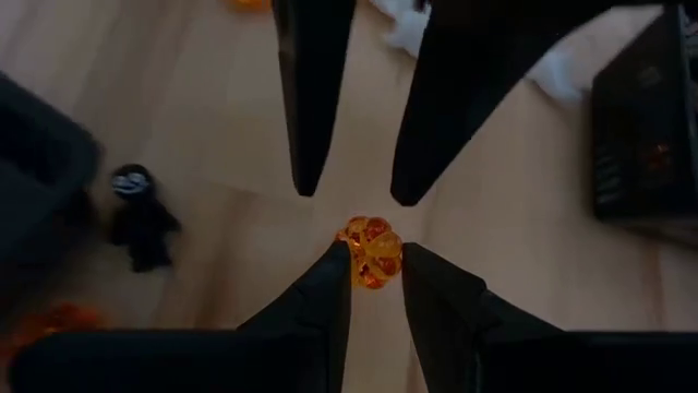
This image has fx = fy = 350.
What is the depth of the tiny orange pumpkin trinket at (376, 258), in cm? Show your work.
True span ≈ 2.3 cm
Edge pixels: (360, 216), (385, 283)
Apparent span = √((385 − 360)² + (283 − 216)²) = 72 px
Depth = focal length × true span / apparent span = 350 × 2.3 / 72 = 11.2 cm
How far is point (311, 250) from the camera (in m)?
0.136
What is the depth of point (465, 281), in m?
0.078
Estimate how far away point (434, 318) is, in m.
0.081
